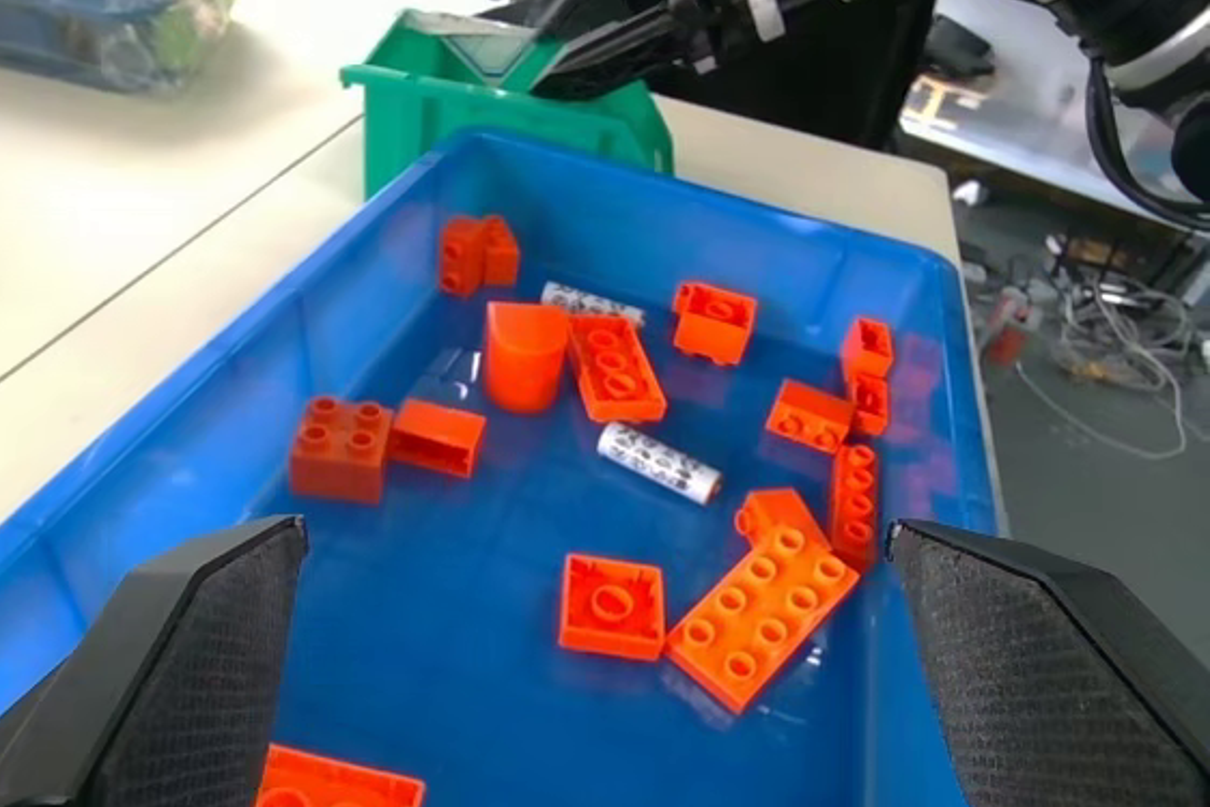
Q: I'm about to grab the long orange toy brick @ 748,627. How wide is it?
1. 0.6 inches
2. 2.2 inches
3. 1.1 inches
A: 3. 1.1 inches
Q: Estimate depth: the long orange toy brick @ 748,627.
1. 9.8 inches
2. 15.5 inches
3. 24.6 inches
A: 1. 9.8 inches
